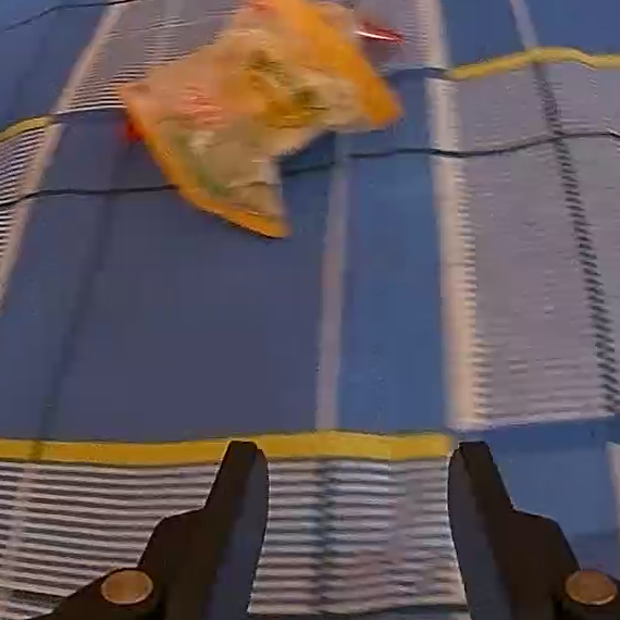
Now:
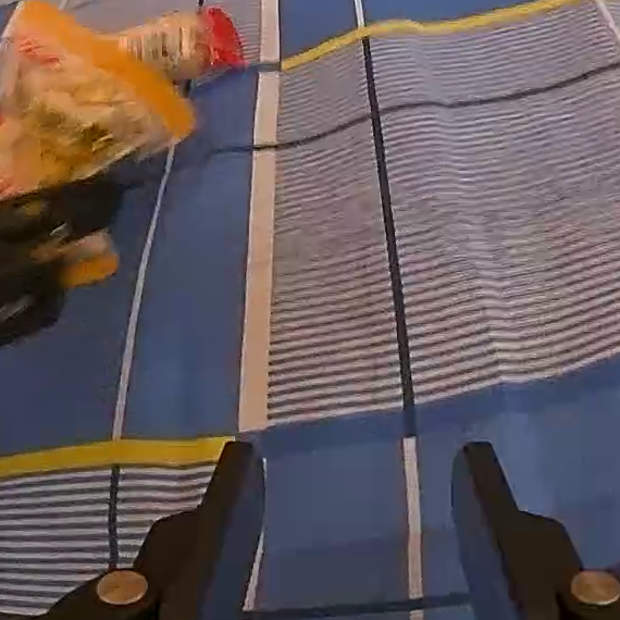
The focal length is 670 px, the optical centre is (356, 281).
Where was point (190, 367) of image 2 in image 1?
[393, 364]
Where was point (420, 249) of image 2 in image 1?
[614, 273]
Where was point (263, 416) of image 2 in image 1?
[472, 416]
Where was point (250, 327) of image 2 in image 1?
[454, 330]
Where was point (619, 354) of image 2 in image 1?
out of view
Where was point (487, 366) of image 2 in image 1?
out of view
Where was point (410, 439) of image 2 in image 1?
out of view
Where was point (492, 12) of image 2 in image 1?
out of view
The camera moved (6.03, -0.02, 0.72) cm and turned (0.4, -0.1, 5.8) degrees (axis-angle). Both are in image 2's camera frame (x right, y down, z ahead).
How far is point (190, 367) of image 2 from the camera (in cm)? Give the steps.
Same point in image 1: (393, 364)
Lens distortion: small
Without the rotation = (393, 364) rotated by (-0.4, 0.1, -5.8) degrees = (403, 365)
Disparity in x = 403 - 190 = 213 px
Pixels from centre = 403 - 356 = 47 px
Depth = (focal length · move right - pixels from centre · move ahead) / disparity = (670 · 6.03 - 47 · 0.72) / 213 = (4040.1 - 33.84) / 213 = 4006.26 / 213 = 18.8 cm
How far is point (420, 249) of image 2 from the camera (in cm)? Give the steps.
Same point in image 1: (614, 273)
Lens distortion: too large to triangulate
Depth by eye ≈ 18.8 cm
